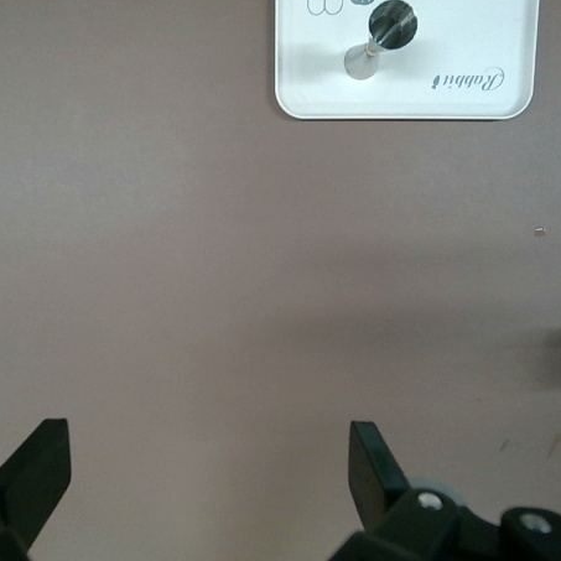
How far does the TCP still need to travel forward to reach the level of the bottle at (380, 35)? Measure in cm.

Roughly 31.7 cm ahead of the tips.

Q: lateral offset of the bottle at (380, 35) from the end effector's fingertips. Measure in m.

It's 0.145 m right.

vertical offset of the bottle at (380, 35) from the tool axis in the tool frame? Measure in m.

It's 0.259 m up.

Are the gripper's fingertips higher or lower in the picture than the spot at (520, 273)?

The gripper's fingertips are lower in the picture.

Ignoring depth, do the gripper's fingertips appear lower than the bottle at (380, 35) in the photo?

Yes.

